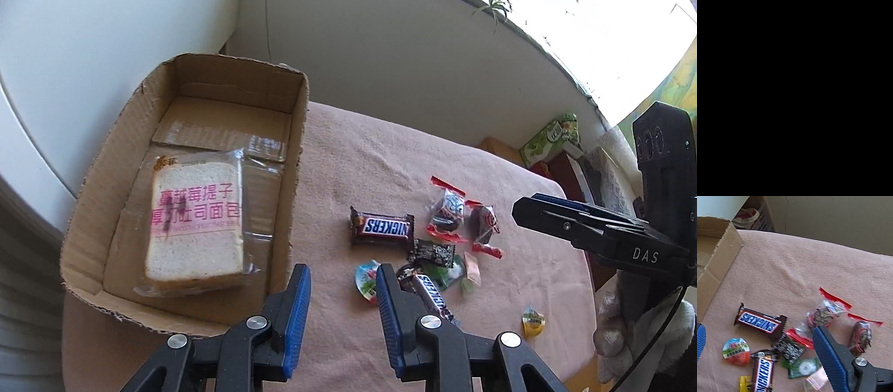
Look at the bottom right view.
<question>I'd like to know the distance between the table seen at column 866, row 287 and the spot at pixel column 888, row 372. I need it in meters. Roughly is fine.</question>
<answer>~0.20 meters</answer>
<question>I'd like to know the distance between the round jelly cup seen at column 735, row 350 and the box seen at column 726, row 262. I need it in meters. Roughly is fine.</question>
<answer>~0.16 meters</answer>
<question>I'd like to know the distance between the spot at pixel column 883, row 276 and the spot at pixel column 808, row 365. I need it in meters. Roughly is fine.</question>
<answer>~0.18 meters</answer>
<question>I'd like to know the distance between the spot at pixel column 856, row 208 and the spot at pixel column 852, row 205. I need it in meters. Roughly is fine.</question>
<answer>~0.02 meters</answer>
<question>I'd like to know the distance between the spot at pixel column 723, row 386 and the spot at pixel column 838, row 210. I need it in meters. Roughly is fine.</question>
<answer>~0.73 meters</answer>
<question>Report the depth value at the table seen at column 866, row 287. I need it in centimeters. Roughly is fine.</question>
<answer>Approximately 26 centimeters.</answer>
